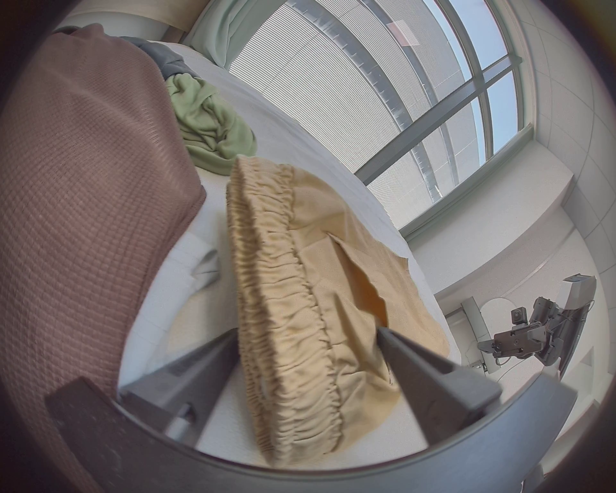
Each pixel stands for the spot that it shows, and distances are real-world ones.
Prompt: Can you estimate how far the point at (433, 268) is from the point at (435, 153)?
Response: Around 4.2 ft

Prompt: Can you estimate how far the point at (330, 149) is from the point at (452, 258)?
Response: Around 5.8 ft

Prompt: Can you estimate how far the point at (287, 155) is from the point at (399, 194)?
Response: Around 5.4 ft

Prompt: What's the distance from my viewpoint to the point at (330, 149)?
Response: Around 3.9 ft

Prompt: How much farther than the point at (435, 153) is the point at (433, 268) from the camera?
Response: Around 1.5 ft

Prompt: Which object lies further away from the lens, the point at (287, 155) or the point at (399, 194)?
Response: The point at (399, 194)

